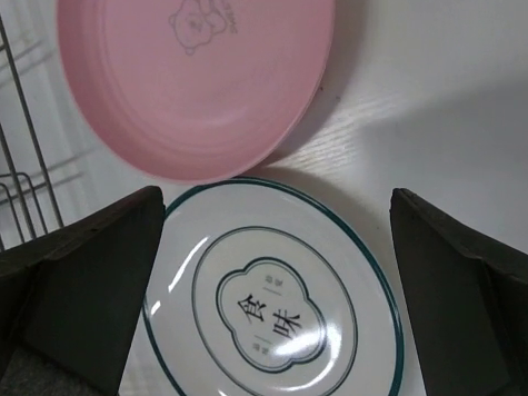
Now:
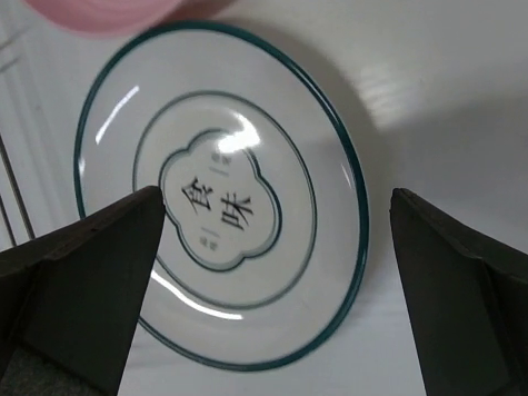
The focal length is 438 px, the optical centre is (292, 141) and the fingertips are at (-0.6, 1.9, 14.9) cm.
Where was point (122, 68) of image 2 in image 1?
[186, 205]
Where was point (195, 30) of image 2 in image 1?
[255, 185]
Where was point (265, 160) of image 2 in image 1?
[313, 287]
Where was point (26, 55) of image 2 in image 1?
[89, 171]
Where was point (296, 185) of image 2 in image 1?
[340, 309]
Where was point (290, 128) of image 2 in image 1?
[336, 264]
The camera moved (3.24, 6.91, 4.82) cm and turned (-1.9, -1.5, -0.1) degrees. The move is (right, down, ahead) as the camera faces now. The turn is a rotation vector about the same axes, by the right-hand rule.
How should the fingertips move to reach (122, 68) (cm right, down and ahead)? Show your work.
In image 1: (186, 205)
Lens distortion: small
Without the rotation = (186, 205) rotated by (1.9, 1.5, 0.1) degrees = (198, 190)
Disparity in y = 190 − 68 = 122 px
Pixels from centre = 190 − 141 = 49 px
Depth = (focal length × move down − pixels from centre × move ahead) / disparity = (438 × 6.91 − 49 × 4.82) / 122 = (3026.58 − 236.18) / 122 = 2790.4 / 122 = 22.9 cm
Right of the camera = (x − centre x) × depth / focal length = (122 − 292) × 22.9 / 438 = -8.9 cm
Down from the camera = (y − centre y) × depth / focal length = (68 − 141) × 22.9 / 438 = -3.8 cm
Offset = (right, down, depth) − fingertips = (-8.9, -3.8, 22.9) − (-0.6, 1.9, 14.9) = (-8.3, -5.7, 8.0) cm
Is that point where the fingertips would close? no
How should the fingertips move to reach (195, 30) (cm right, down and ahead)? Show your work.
In image 1: (255, 185)
Lens distortion: small
Without the rotation = (255, 185) rotated by (1.9, 1.5, 0.1) degrees = (267, 170)
Disparity in y = 170 − 30 = 140 px
Pixels from centre = 170 − 141 = 29 px
Depth = (focal length × move down − pixels from centre × move ahead) / disparity = (438 × 6.91 − 29 × 4.82) / 140 = (3026.58 − 139.78) / 140 = 2886.8 / 140 = 20.6 cm
Right of the camera = (x − centre x) × depth / focal length = (195 − 292) × 20.6 / 438 = -4.6 cm
Down from the camera = (y − centre y) × depth / focal length = (30 − 141) × 20.6 / 438 = -5.2 cm
Offset = (right, down, depth) − fingertips = (-4.6, -5.2, 20.6) − (-0.6, 1.9, 14.9) = (-4.0, -7.1, 5.7) cm
Is that point where the fingertips would close? no
